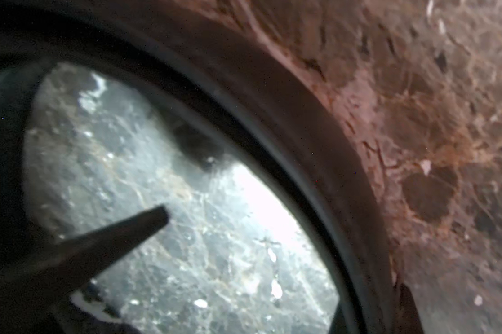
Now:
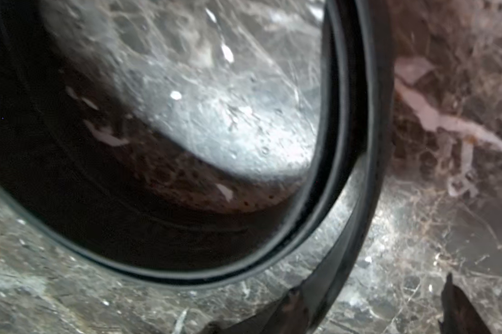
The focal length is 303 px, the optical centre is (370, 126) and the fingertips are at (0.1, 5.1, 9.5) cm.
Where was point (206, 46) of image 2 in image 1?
[255, 277]
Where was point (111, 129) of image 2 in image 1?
[105, 306]
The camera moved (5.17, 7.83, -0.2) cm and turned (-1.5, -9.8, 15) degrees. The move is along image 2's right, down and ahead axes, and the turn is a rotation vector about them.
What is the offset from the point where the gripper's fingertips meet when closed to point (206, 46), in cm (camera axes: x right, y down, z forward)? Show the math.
Match in image 1: (255, 277)
Lens distortion: small
Without the rotation = (255, 277) rotated by (1.5, 9.8, -15) degrees = (351, 279)
Parallax in y = 279 − 46 = 233 px
Pixels from centre = 279 − 126 = 153 px
Depth = (focal length × move down − pixels from centre × move ahead) / parallax = (303 × 7.83 − 153 × (-0.2)) / 233 = (2372.49 − (-30.6)) / 233 = 2403.09 / 233 = 10.3 cm
Right of the camera ≈ -5.6 cm
Down from the camera ≈ -2.5 cm
From the fingertips = (right, down, depth) − fingertips = (-5.6, -2.5, 10.3) − (0.1, 5.1, 9.5) = (-5.7, -7.6, 0.8) cm
Would closing now pinch that exact spot? no
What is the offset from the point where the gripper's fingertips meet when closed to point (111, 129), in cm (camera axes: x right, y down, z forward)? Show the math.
Match in image 1: (105, 306)
Lens distortion: small
Without the rotation = (105, 306) rotated by (1.5, 9.8, -15) degrees = (233, 326)
Parallax in y = 326 − 129 = 197 px
Pixels from centre = 326 − 126 = 200 px
Depth = (focal length × move down − pixels from centre × move ahead) / parallax = (303 × 7.83 − 200 × (-0.2)) / 197 = (2372.49 − (-40)) / 197 = 2412.49 / 197 = 12.2 cm
Right of the camera = (x − centre x) × depth / focal length = (111 − 370) × 12.2 / 303 = -10.4 cm
Down from the camera = (y − centre y) × depth / focal length = (129 − 126) × 12.2 / 303 = 0.1 cm
From the fingertips = (right, down, depth) − fingertips = (-10.4, 0.1, 12.2) − (0.1, 5.1, 9.5) = (-10.5, -5.0, 2.7) cm
Would closing now pinch that exact spot? no
